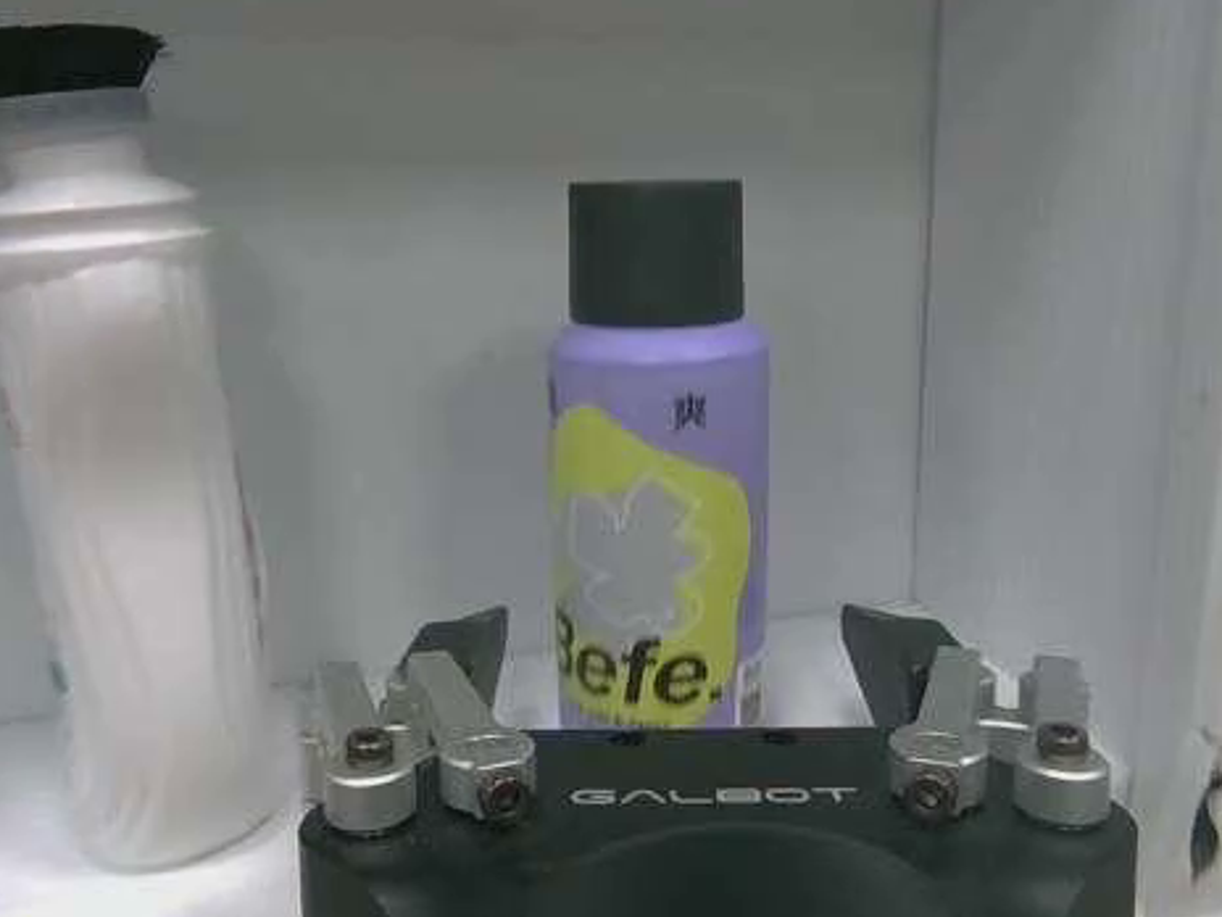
width of the black cap seen at <654, 243>? (Unit: mm) Digits only.
33
Say the depth of the purple bottle seen at <659, 362>. (Unit: mm) Digits only.
192
How much distance separates the camera from the black cap seen at <654, 243>? (Unit: mm) Digits only.
191
